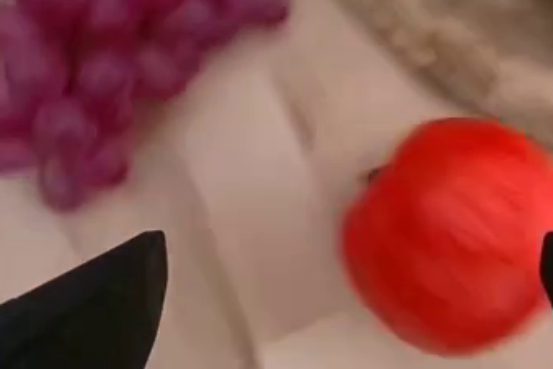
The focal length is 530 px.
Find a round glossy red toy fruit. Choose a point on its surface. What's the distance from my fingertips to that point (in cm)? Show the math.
Where the fingertips would meet: at (363, 250), depth ≈ 10.9 cm
Round glossy red toy fruit: at (452, 216), depth ≈ 13.9 cm
Ahead = object depth - fingertip depth = 13.9 - 10.9 = 3.0 cm
Right of the fingertips ≈ 2.6 cm
Down from the fingertips ≈ -0.4 cm
Distance = √(ahead² + right² + down²) = √(3.0² + 2.6² + (-0.4)²) = 4.0 cm
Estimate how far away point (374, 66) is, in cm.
21.2
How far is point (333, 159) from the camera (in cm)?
20.5
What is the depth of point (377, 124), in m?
0.209
